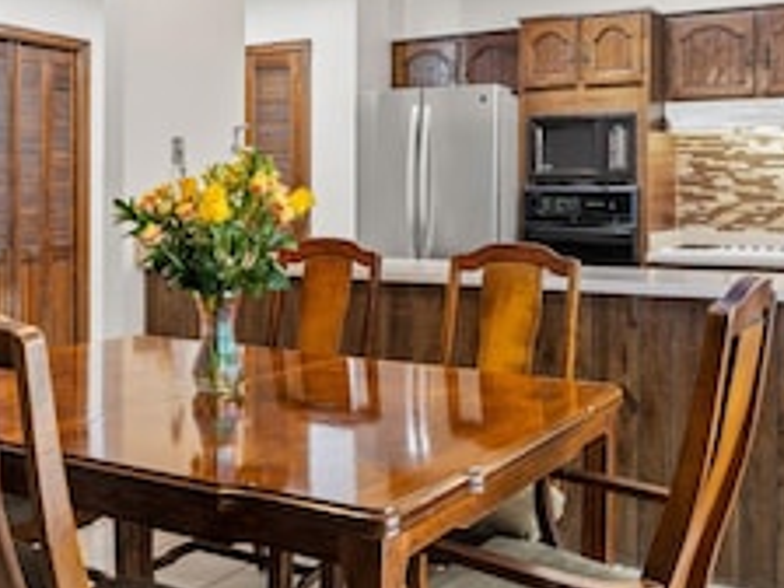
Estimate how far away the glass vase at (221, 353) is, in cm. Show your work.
Endpoints: (219, 296), (219, 398)
True size ≈ 21.6 cm
Size in pixels = 398 - 296 = 102 px
Focal length ≈ 1040 px
Depth = focal length · true size / size in pixels = 1040 · 21.6 / 102 = 220.2 cm
